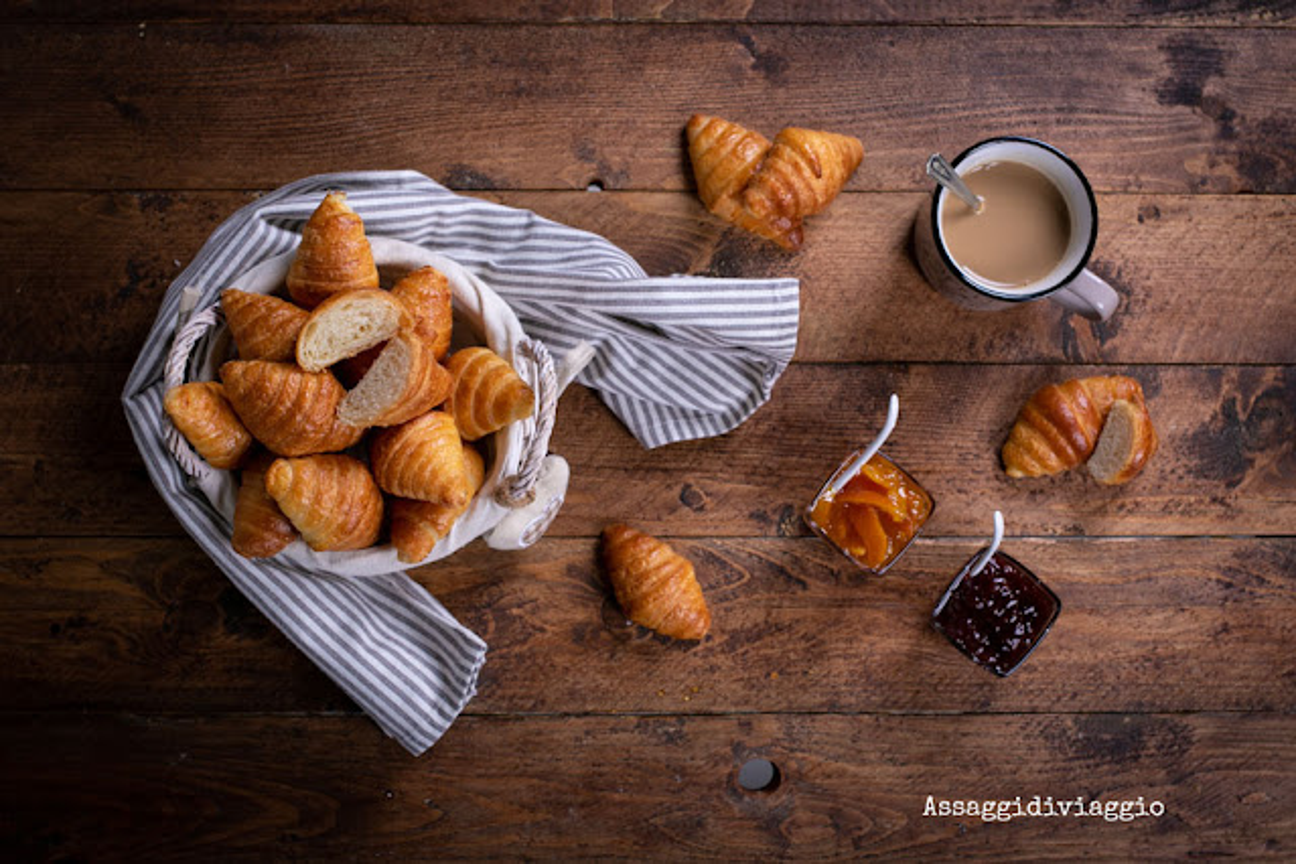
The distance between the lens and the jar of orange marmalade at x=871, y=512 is 77 cm.
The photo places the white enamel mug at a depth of 74 cm.
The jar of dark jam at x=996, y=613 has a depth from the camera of 77 cm.
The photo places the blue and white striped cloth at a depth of 74 cm.
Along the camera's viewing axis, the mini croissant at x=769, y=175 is 76 cm out.
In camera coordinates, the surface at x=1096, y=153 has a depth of 81 cm.
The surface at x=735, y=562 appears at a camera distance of 80 cm.
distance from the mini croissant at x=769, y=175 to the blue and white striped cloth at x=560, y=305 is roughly 15 cm
